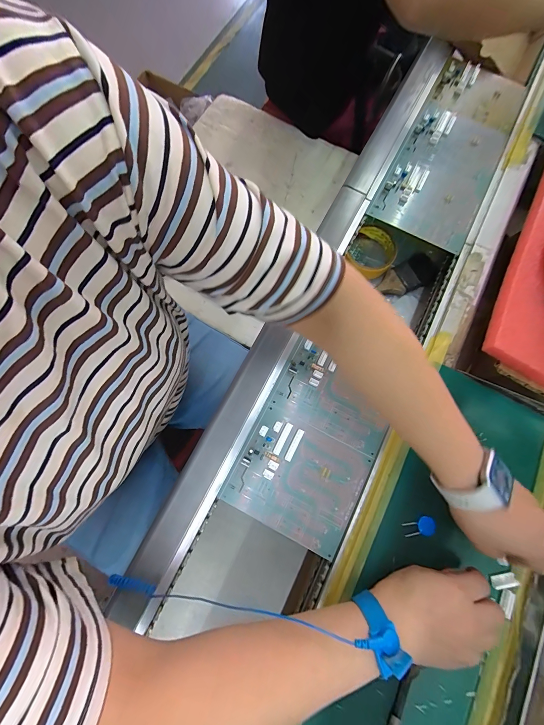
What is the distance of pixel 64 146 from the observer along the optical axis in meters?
0.15

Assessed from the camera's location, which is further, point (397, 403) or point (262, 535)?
point (262, 535)

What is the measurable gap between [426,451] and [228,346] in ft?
1.21

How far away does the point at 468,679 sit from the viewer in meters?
0.30

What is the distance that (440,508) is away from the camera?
1.104ft

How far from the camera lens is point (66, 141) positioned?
14.8 cm

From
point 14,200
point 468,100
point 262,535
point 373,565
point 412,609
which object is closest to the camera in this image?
point 14,200

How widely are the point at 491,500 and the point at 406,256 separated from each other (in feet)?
1.35

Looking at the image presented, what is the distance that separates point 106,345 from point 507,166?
2.027 feet

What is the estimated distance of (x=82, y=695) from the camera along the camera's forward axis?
7.57 inches

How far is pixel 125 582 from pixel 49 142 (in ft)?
1.20

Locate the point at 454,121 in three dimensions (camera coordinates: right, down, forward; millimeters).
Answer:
(294, -385, 478)

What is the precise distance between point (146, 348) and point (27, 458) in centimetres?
10.7

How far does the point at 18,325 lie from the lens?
166mm

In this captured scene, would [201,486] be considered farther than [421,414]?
Yes

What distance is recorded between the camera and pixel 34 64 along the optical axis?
13.7cm

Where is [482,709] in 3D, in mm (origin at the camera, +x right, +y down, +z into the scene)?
(213, 352, 300)

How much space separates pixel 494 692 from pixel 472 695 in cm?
2.2

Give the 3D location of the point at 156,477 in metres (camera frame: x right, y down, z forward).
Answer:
(-0.199, 0.199, 0.511)

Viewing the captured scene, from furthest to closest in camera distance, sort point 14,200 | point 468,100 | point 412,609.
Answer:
point 468,100 > point 412,609 > point 14,200

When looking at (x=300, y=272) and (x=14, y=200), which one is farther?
(x=300, y=272)

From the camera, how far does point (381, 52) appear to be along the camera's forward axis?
1.730 ft

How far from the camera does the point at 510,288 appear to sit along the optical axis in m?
0.37
